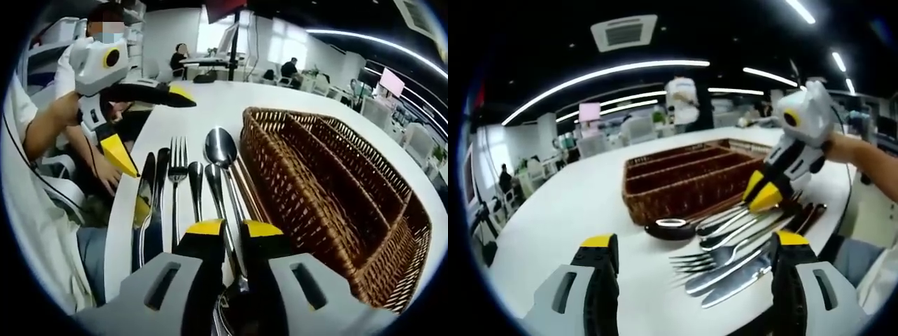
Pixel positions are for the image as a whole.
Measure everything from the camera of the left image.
If I'm looking through this camera, how far away is the point at column 280, row 79?
about 139 inches
Please tell me the depth of the basket located at column 337, row 196 as seen from the camera.
about 6 inches
how far away is the point at column 317, row 92 from the camera in this shot
about 110 inches
Quick one: depth of the point at column 283, row 125?
about 10 inches
Is the point at column 324, row 241 more than 6 inches from where the picture was taken?
no
Is the point at column 268, row 74 less than 300 inches away from where the picture was taken?
yes
Along the viewing direction, how far away is the point at column 328, row 180?
about 6 inches
